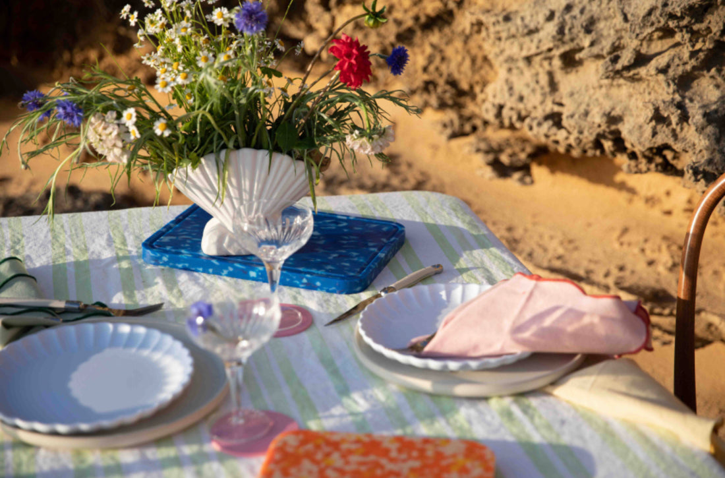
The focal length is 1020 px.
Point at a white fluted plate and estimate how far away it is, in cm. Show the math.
Position in the image: (422, 321)
Opposite edges: (362, 314), (529, 352)
Size in the image = sqrt((529 - 362)**2 + (352 - 314)**2) = 171 px
True size ~ 21.6 cm
Depth = focal length * true size / size in the image = 1020 * 21.6 / 171 = 128.8 cm
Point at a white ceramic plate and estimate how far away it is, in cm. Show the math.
Position in the image: (472, 379)
Opposite edges: (363, 364), (574, 368)
Size in the image = sqrt((574 - 363)**2 + (368 - 364)**2) = 211 px
True size ~ 24.0 cm
Depth = focal length * true size / size in the image = 1020 * 24.0 / 211 = 116.0 cm
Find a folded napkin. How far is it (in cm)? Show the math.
Position in the image: (540, 323)
Opposite edges: (412, 342), (649, 318)
Size in the image = sqrt((649 - 412)**2 + (342 - 318)**2) = 238 px
True size ~ 27.1 cm
Depth = focal length * true size / size in the image = 1020 * 27.1 / 238 = 116.1 cm
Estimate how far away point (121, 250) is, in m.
1.559
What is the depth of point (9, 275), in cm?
138.5
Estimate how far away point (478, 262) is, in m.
1.516
